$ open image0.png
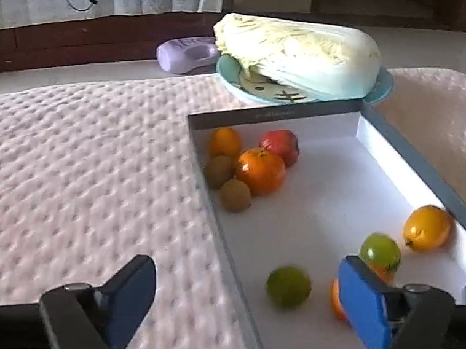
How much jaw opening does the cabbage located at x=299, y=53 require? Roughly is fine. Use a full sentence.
The real width of the cabbage located at x=299, y=53 is roughly 3 inches.
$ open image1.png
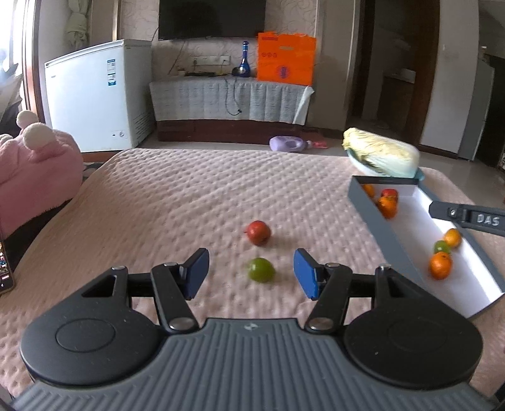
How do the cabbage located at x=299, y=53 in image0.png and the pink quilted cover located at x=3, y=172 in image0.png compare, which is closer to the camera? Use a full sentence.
Comparing how far the cabbage located at x=299, y=53 in image0.png and the pink quilted cover located at x=3, y=172 in image0.png are from the camera, the nearer is the pink quilted cover.
